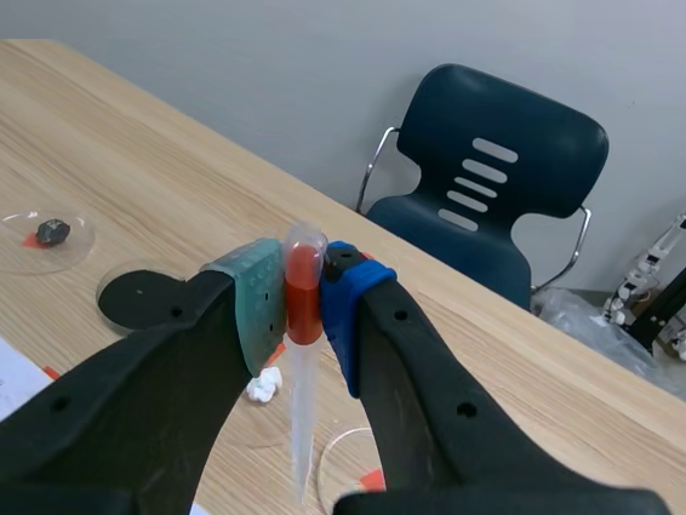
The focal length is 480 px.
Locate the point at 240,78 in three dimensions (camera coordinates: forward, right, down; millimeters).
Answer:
(1098, -238, -418)

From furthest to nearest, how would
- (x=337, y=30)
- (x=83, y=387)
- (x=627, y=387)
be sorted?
(x=337, y=30) > (x=627, y=387) > (x=83, y=387)

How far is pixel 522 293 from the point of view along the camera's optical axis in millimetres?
1113

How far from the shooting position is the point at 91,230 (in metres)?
0.47

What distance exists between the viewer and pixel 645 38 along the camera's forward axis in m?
1.10

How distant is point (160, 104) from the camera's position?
0.69 metres

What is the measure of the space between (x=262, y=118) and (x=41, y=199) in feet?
2.48

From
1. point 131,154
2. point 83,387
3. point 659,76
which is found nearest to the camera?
point 83,387

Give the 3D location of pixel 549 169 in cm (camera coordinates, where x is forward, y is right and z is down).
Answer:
(103.4, 45.5, -19.5)

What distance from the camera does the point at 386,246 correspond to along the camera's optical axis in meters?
0.58

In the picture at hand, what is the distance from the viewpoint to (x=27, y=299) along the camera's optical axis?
0.39 meters

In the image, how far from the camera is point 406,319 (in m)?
0.09

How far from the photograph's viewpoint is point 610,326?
1.55m

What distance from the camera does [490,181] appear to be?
112.3 cm

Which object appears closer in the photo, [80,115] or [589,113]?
[80,115]

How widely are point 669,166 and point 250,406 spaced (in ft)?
4.95

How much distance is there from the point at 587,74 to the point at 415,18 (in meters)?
0.47

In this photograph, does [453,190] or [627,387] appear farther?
[453,190]

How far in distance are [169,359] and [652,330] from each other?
6.430 ft

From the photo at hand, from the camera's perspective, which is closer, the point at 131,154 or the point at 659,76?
the point at 131,154

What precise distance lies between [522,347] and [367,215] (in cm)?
71.6

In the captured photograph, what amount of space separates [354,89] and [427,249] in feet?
1.39

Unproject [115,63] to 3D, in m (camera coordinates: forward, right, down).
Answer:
(1.050, -0.509, -0.434)
